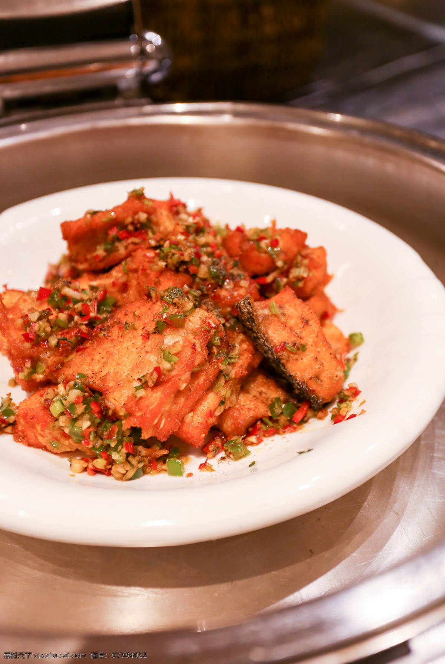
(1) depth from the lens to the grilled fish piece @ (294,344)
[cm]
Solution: About 32.8 centimetres
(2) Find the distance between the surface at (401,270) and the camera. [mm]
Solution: About 355 millimetres
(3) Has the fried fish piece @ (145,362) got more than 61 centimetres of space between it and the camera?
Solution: Nope
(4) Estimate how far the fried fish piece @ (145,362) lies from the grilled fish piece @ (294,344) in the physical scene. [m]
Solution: About 0.082 metres
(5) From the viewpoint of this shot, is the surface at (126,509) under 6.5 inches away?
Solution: Nope
